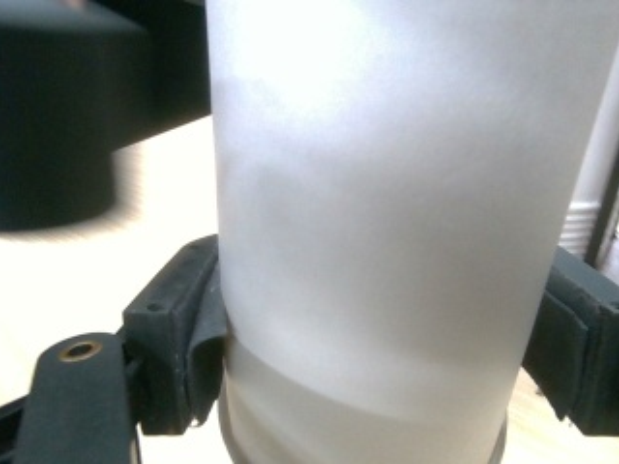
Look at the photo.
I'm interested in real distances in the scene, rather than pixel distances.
[INFO] est. distance point (x=585, y=238) to point (x=395, y=377): 19 centimeters
[INFO] point (x=314, y=374) distance to camera: 7 centimeters
[INFO] distance camera to point (x=585, y=238): 21 centimeters
[INFO] point (x=351, y=74) range from camera: 5 centimeters
[INFO] point (x=238, y=441) range from camera: 8 centimeters
